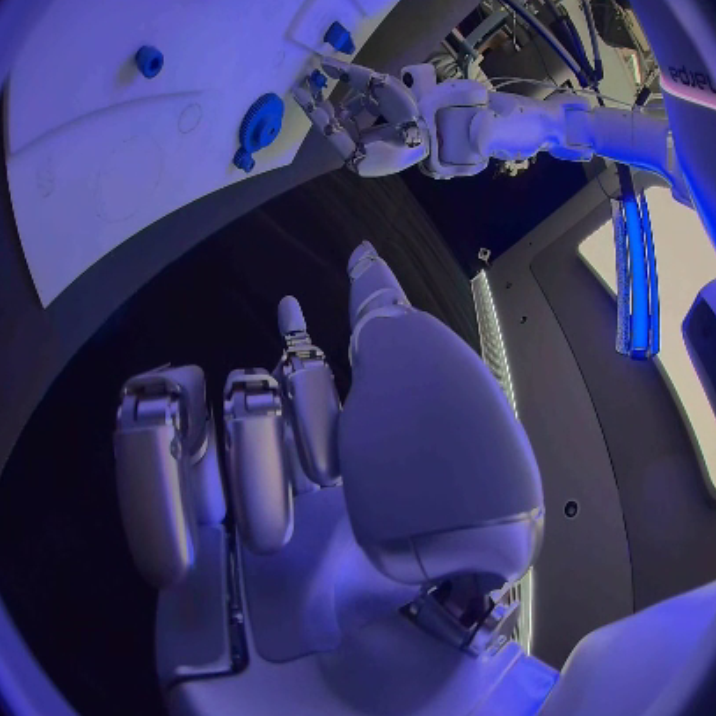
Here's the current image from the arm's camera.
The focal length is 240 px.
Prompt: What's the distance from my viewpoint to the spot at pixel x=227, y=222?
Response: 0.33 m

Prompt: If I'm looking through this camera, how far away is the spot at pixel x=544, y=277?
Response: 2.02 m

Prompt: Estimate the true distance between the spot at pixel x=509, y=243 and the spot at pixel x=511, y=234.
Response: 0.11 m

Prompt: Estimate how far from the lens the spot at pixel x=308, y=173 is.
Response: 0.53 m

